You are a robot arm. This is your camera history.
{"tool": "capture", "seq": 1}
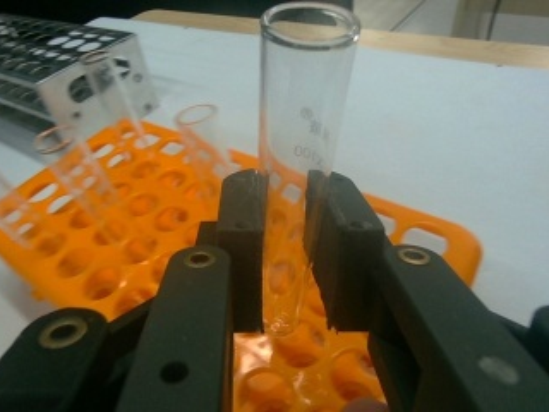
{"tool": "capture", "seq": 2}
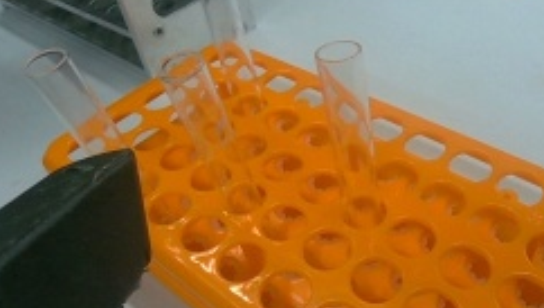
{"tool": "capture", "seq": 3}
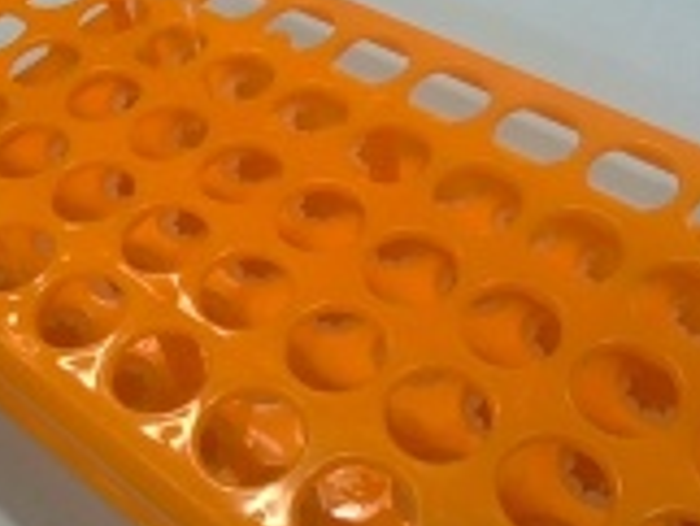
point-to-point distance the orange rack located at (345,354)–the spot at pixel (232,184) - 5.0 centimetres
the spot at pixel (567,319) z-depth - 17.2 centimetres
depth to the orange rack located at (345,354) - 17.4 centimetres
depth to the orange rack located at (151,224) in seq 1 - 18.7 centimetres
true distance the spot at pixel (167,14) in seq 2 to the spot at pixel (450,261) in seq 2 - 26.6 centimetres
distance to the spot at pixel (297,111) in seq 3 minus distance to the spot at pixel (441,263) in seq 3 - 3.2 centimetres
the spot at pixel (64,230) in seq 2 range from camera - 6.9 centimetres
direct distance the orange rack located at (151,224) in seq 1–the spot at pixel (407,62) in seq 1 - 31.7 centimetres
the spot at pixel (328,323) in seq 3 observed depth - 17.7 centimetres
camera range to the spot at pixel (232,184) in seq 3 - 20.2 centimetres
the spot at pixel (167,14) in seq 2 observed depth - 35.5 centimetres
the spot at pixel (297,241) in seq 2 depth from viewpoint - 18.5 centimetres
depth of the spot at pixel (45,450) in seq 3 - 20.2 centimetres
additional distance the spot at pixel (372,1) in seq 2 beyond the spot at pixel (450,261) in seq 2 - 24.5 centimetres
